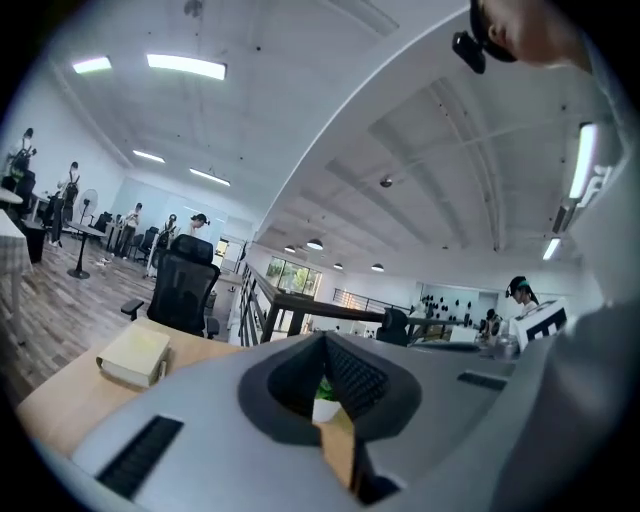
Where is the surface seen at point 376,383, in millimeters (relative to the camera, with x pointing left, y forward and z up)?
(-28, 58, -62)

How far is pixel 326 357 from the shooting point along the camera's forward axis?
0.324 ft

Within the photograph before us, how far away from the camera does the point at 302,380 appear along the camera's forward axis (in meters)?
0.077

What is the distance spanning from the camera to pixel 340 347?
0.089m

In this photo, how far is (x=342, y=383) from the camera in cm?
7.8

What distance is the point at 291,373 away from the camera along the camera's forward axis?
70 millimetres

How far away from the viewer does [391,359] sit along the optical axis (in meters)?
0.066

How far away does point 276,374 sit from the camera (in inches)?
2.36

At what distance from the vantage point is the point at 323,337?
0.339 feet

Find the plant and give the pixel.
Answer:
(323, 391)
